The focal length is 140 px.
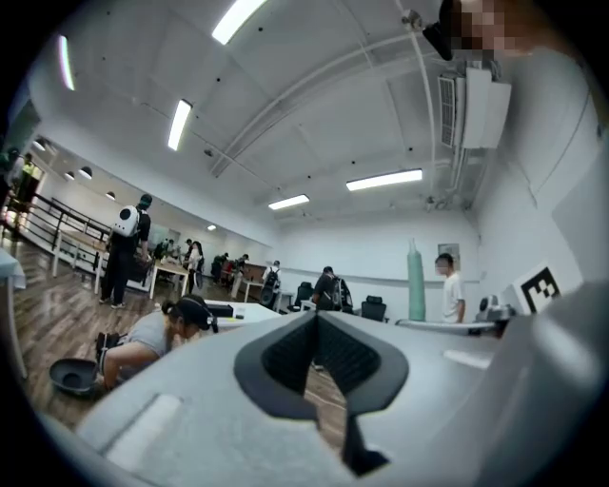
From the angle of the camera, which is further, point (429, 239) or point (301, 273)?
point (301, 273)

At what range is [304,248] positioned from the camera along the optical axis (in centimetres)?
451.1

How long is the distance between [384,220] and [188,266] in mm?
5043

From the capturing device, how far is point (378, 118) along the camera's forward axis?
1636 millimetres

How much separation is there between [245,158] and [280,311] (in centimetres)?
403.5

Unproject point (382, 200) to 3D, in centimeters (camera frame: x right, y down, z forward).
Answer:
(173.6, -95.7, 316.2)

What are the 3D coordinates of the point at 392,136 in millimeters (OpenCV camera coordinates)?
(1333, -1668, 1820)

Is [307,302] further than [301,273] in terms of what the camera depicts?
No

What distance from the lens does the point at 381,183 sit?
2.102m

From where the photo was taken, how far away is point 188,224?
4.486 meters

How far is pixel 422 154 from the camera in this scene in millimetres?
1864

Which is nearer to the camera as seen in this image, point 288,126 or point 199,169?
point 288,126

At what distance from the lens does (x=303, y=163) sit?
284.5 centimetres

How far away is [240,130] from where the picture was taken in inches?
89.48

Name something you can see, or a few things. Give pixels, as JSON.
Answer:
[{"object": "green grip", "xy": [416, 280]}]

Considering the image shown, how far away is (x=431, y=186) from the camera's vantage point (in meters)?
2.026

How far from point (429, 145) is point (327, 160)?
186.1 cm

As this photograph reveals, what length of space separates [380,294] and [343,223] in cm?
208.2
